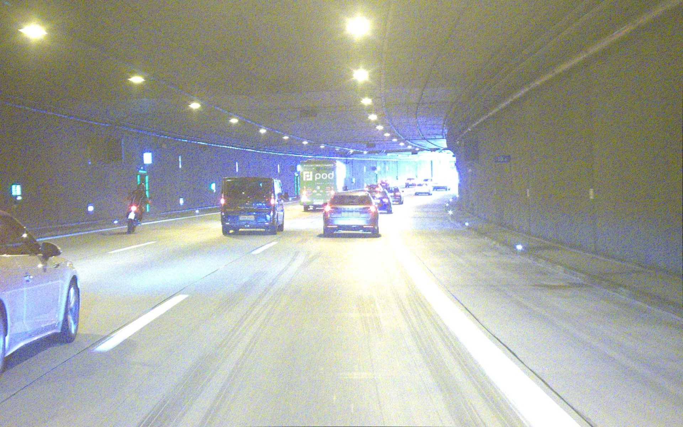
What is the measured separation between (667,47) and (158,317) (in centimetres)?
958

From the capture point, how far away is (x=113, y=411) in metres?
8.36

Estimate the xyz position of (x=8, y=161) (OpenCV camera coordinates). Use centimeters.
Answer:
(-1031, -149, 3804)

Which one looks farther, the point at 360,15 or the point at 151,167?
the point at 151,167

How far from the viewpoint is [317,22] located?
26268 millimetres

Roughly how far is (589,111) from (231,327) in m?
14.5

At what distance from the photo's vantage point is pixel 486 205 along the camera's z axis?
187ft

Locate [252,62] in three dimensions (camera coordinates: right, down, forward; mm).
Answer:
(-2440, -4094, 34229)

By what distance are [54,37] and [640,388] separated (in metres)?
20.4

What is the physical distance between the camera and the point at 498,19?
26718 mm

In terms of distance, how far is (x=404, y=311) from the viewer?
50.2ft

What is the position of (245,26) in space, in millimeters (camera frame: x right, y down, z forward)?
(-2026, -3932, 26404)

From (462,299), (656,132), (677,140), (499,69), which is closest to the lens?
(462,299)

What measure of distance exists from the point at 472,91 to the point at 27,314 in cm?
3955

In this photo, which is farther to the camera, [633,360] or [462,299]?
[462,299]

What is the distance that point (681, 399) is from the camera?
9.04 metres

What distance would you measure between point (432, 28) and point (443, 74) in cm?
1170

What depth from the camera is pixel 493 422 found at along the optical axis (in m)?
8.09

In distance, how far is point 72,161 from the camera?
4579cm

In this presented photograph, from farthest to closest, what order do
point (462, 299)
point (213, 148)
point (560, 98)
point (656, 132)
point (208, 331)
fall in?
point (213, 148), point (560, 98), point (656, 132), point (462, 299), point (208, 331)

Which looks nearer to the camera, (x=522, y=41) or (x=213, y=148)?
(x=522, y=41)

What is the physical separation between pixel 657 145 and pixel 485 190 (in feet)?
116

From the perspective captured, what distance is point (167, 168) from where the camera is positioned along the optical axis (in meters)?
63.4
